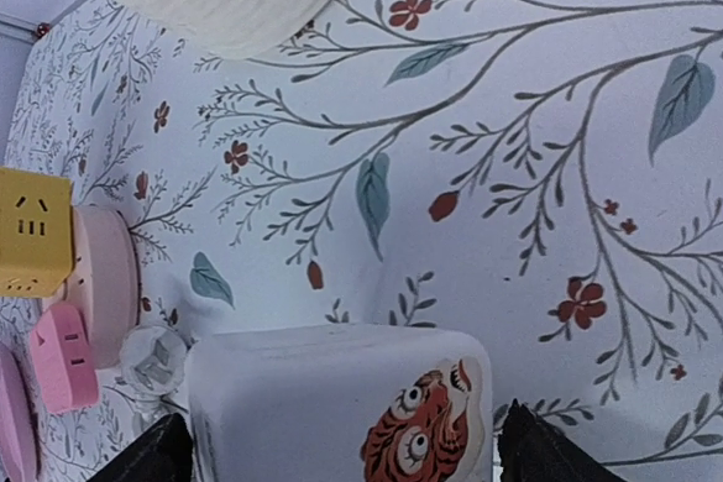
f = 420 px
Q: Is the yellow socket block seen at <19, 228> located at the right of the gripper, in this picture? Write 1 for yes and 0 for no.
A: 0
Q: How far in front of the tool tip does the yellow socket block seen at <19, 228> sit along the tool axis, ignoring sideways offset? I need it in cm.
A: It's 9.7 cm.
